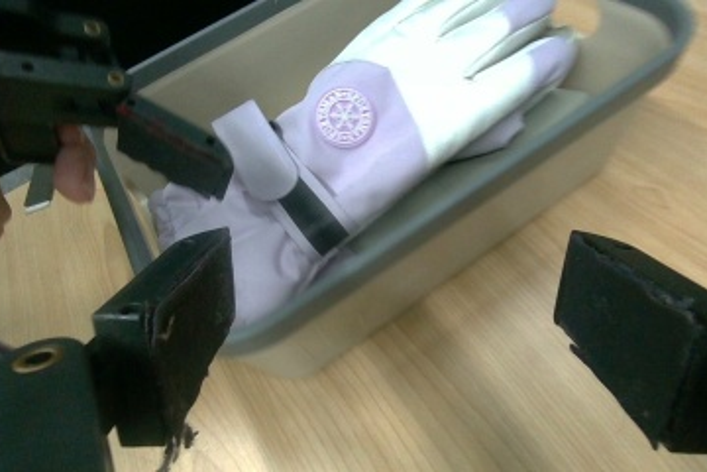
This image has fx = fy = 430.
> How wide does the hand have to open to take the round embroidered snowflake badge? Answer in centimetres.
2.8 cm
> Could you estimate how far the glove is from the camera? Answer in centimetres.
20.5 cm
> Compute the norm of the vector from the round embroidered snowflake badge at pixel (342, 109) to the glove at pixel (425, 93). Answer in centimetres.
4.1 cm
